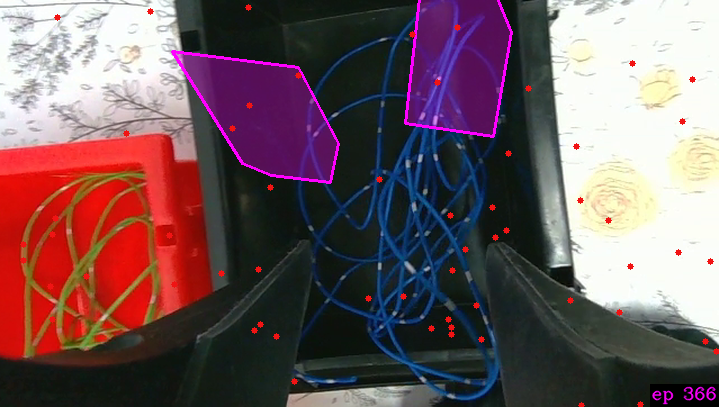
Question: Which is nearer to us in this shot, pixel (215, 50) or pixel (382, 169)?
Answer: pixel (215, 50)

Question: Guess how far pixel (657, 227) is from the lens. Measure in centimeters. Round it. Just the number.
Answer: 21

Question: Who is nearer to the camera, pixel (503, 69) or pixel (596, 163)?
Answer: pixel (503, 69)

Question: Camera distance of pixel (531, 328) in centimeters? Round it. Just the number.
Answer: 9

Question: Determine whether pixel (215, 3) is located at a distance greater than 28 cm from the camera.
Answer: Nope

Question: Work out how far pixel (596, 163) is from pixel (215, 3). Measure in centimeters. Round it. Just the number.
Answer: 17

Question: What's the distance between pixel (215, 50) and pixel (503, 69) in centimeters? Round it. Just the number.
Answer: 10

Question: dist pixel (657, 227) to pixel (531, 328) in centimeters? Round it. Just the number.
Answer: 16

